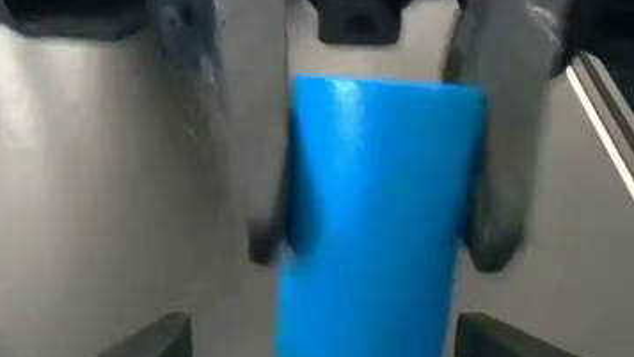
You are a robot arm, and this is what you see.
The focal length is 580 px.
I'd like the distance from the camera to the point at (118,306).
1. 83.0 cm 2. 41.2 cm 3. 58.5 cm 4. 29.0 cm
4.

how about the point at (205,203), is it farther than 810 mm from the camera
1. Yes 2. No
2.

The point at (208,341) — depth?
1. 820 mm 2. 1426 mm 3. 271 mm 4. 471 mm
3.

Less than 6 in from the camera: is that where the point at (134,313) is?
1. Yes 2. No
2.

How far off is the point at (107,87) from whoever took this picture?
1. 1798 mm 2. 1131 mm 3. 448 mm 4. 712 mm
3.

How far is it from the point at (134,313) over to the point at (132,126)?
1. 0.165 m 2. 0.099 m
1.

